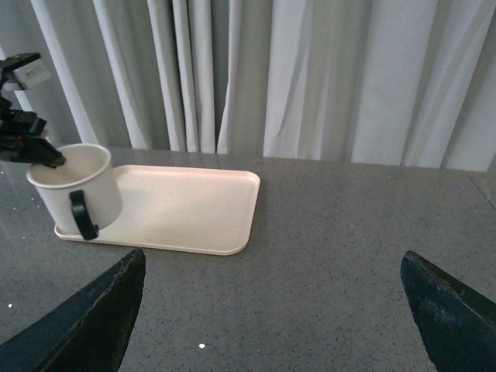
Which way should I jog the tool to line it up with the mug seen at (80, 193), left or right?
Hmm, left.
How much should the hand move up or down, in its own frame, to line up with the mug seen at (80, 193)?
Move 11.2 cm down.
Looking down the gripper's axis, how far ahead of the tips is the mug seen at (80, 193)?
That'd be 22.9 cm.
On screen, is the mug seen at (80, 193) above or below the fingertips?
The mug seen at (80, 193) appears above the fingertips in the image.
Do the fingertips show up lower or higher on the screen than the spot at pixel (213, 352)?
In the picture, the fingertips appear higher than the spot at pixel (213, 352).
